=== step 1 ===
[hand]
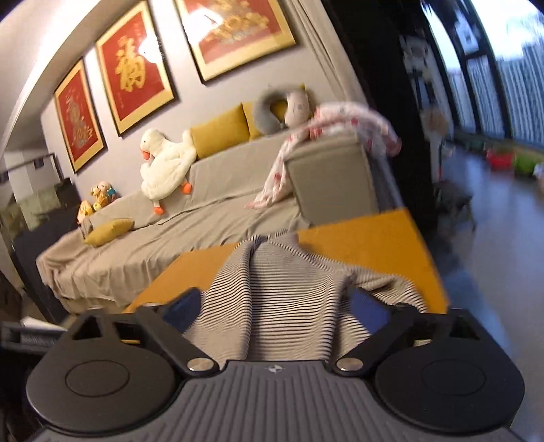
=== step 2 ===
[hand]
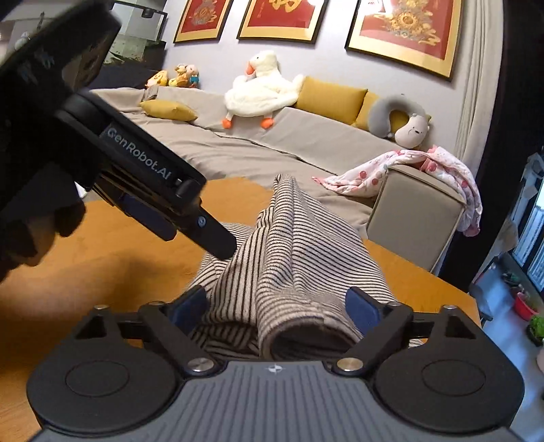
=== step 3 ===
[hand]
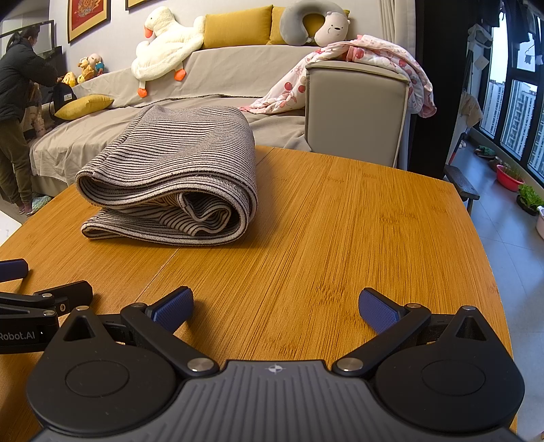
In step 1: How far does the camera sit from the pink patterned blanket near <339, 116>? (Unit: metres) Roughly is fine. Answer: 0.8 metres
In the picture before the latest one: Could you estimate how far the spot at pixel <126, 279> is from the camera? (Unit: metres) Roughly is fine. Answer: 0.2 metres
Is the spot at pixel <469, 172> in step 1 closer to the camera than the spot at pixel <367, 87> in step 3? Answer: no
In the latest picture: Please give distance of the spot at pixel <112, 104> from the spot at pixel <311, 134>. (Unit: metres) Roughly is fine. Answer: 1.5 metres
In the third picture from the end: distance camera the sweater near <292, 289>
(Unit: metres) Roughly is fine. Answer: 0.3 metres
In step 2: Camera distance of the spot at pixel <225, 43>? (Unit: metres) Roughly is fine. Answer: 1.6 metres
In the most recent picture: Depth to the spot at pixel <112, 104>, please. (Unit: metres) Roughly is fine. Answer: 1.3 metres
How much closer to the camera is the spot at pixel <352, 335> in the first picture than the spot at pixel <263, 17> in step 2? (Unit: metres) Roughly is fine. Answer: 1.2 metres
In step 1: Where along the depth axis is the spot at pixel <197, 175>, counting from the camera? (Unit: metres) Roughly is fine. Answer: 1.5 metres
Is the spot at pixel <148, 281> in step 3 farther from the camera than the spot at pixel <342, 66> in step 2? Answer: no
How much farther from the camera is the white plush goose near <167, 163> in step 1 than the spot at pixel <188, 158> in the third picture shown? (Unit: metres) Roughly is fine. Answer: 1.4 metres
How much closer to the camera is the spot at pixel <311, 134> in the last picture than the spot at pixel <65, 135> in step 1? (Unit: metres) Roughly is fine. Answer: 1.3 metres
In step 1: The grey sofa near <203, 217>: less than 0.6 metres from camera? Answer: no
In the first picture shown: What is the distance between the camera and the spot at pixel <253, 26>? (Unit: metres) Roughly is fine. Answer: 1.2 metres
